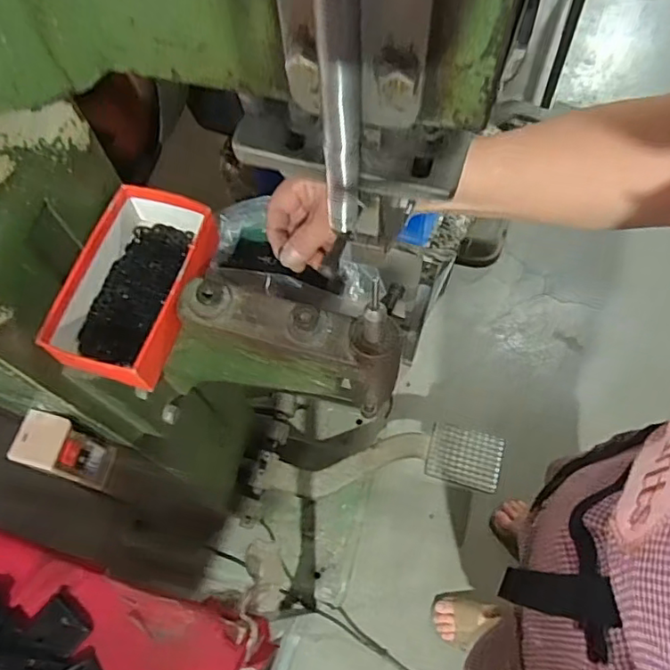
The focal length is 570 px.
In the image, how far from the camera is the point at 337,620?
117.8 centimetres

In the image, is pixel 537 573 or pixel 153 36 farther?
pixel 537 573

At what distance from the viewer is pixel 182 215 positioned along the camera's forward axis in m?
0.52

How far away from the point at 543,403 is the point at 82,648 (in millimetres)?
1167

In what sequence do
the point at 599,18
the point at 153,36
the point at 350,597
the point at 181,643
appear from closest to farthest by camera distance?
the point at 153,36, the point at 181,643, the point at 350,597, the point at 599,18

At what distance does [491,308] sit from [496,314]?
0.79 inches

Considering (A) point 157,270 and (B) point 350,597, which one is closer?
(A) point 157,270

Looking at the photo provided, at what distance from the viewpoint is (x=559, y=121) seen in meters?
0.40

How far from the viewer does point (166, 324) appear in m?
0.45

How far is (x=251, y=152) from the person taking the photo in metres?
0.21

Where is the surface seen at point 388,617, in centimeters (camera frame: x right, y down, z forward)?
(11.6, 61.0, 118.9)

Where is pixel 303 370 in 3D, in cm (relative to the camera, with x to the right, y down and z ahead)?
(-2.7, 3.0, 48.2)

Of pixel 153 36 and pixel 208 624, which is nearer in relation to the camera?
pixel 153 36

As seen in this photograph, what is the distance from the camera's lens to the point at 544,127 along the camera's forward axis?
0.41m

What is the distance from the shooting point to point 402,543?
1.24 metres

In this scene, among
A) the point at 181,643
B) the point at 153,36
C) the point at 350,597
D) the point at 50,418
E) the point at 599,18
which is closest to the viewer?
the point at 153,36

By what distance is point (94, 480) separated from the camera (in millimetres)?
597

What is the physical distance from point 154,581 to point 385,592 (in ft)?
1.68

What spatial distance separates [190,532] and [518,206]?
3.458ft

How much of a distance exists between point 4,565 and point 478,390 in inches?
44.14

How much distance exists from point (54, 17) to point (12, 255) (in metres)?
0.27

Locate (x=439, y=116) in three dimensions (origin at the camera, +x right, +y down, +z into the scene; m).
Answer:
(0.032, -0.066, 0.179)

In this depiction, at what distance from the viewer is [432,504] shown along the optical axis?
127.1cm
